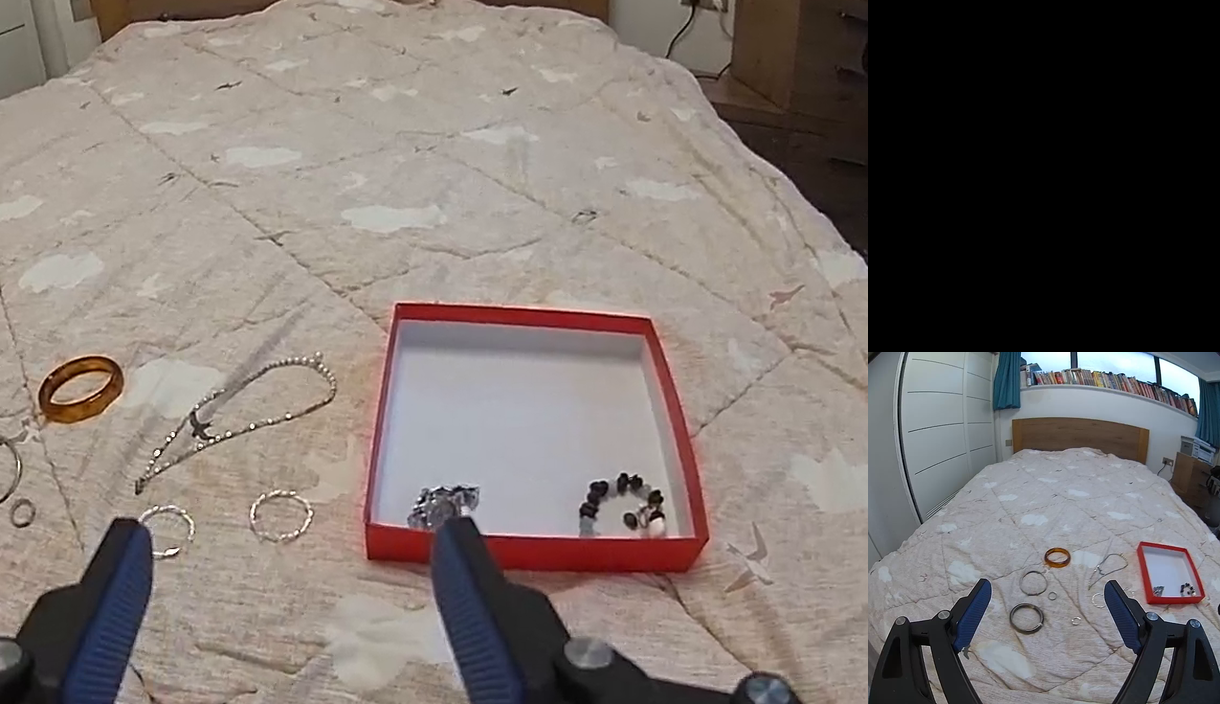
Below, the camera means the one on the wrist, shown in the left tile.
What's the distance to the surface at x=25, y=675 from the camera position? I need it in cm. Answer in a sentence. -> From the lens, the surface at x=25, y=675 is about 6.0 cm away.
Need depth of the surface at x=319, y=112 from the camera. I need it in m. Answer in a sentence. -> Relative to the camera, the surface at x=319, y=112 sits at a depth of 1.017 m.
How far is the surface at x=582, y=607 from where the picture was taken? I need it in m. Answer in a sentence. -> From the viewpoint of this photo, the surface at x=582, y=607 is 0.339 m away.
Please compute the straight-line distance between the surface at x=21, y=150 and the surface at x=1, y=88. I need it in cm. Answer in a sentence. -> Going straight from the surface at x=21, y=150 to the surface at x=1, y=88 covers 92.0 cm.
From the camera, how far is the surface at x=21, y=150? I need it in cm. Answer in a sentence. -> The camera is separated from the surface at x=21, y=150 by 93.1 cm.
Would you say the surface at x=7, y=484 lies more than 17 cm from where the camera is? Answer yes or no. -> yes
